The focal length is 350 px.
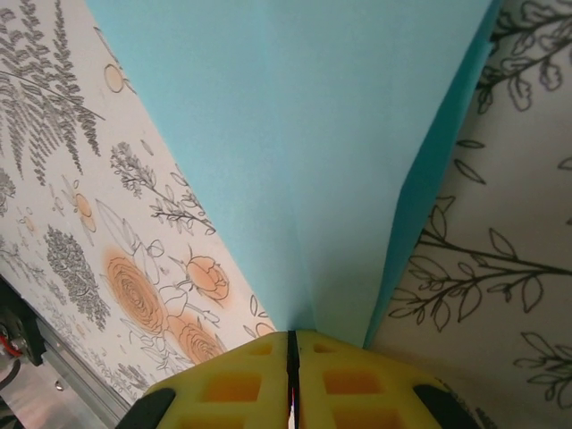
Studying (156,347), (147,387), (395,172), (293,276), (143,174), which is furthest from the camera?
(147,387)

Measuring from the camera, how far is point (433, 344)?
0.072 metres

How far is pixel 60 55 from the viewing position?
0.368ft

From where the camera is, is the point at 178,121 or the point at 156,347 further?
the point at 156,347

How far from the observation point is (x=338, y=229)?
0.235 ft

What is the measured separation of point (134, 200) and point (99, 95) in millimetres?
35

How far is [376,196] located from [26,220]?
213mm

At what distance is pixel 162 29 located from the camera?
3.08 inches

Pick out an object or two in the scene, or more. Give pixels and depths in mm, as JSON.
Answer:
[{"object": "paper", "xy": [295, 135], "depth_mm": 68}]

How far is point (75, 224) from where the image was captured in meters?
0.158

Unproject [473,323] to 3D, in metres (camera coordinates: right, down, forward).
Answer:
(0.035, 0.021, 0.066)

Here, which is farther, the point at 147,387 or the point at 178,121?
the point at 147,387

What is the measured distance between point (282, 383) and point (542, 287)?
4.7 centimetres

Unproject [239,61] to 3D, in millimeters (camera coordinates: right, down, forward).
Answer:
(-10, -31, 70)

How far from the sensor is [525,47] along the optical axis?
46mm

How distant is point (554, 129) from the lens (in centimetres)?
4.8

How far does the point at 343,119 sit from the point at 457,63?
0.064 feet

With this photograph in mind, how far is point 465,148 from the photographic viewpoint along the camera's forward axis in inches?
2.17
